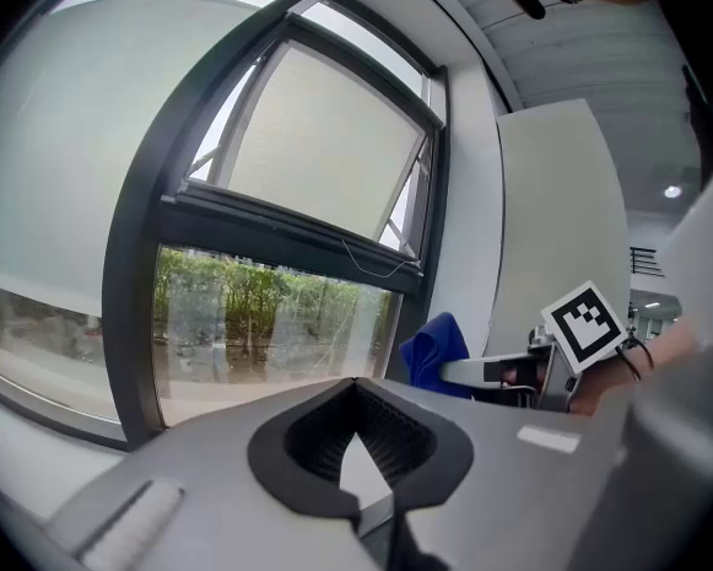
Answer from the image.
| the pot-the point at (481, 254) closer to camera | no pot in view |
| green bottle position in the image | not in view |
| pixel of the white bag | can't see any white bag |
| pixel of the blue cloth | (437, 351) |
